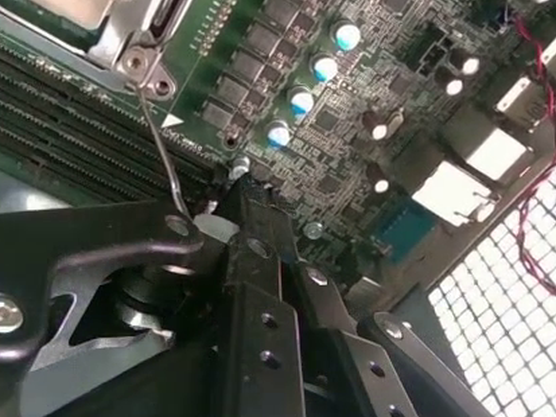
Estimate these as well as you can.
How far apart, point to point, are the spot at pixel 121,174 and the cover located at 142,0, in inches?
The distance is about 2.6 in.
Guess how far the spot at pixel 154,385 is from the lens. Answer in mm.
Roughly 74 mm from the viewpoint.
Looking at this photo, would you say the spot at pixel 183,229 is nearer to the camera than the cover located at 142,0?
Yes.
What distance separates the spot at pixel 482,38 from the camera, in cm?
Estimated at 19.4 cm.
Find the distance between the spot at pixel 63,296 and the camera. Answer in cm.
I'd estimate 8.8 cm.
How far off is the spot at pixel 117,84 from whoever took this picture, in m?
Close to 0.190 m.
